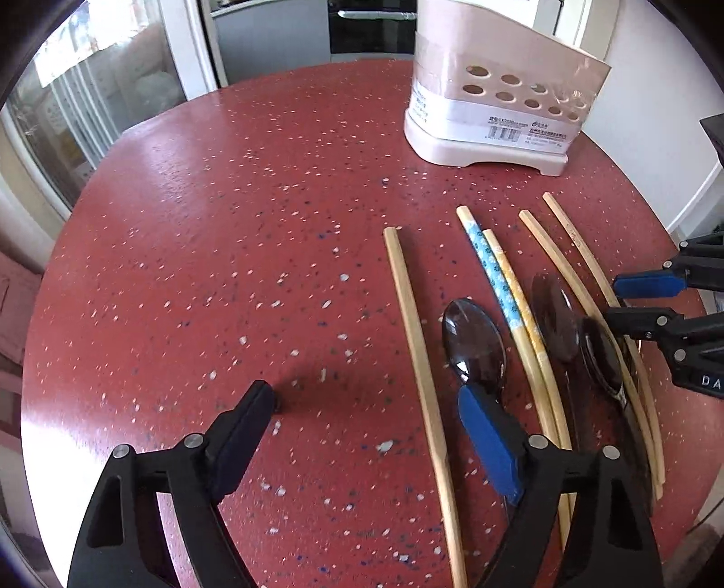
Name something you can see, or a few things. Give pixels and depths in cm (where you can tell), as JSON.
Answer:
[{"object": "red speckled round table", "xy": [254, 235], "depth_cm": 15.7}, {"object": "plain chopstick", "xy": [416, 344], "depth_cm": 12.3}, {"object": "glass door", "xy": [91, 100]}, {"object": "pink utensil holder", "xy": [498, 109], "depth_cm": 13.9}, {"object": "spoon", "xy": [473, 335], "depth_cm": 12.0}]

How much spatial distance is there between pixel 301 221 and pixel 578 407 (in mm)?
191

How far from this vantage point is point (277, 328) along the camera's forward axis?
0.13 m

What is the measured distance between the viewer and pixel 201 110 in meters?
0.27

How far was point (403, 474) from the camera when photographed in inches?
4.05

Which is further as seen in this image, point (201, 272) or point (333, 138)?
point (333, 138)

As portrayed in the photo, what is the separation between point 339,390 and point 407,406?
0.03 metres

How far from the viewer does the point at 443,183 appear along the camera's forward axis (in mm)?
178

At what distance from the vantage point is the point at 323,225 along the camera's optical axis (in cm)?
15.9

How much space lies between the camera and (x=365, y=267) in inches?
5.73

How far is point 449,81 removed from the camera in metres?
0.13

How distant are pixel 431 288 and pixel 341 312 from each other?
47 mm

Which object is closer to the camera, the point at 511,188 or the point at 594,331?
the point at 594,331

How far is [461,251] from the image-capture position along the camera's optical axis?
151 mm

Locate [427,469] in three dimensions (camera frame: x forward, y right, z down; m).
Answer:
(0.103, 0.027, 0.069)

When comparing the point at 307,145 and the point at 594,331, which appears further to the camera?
the point at 307,145

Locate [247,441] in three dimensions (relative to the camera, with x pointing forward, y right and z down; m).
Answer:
(0.083, -0.041, 0.046)

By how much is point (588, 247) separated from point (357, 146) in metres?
0.20
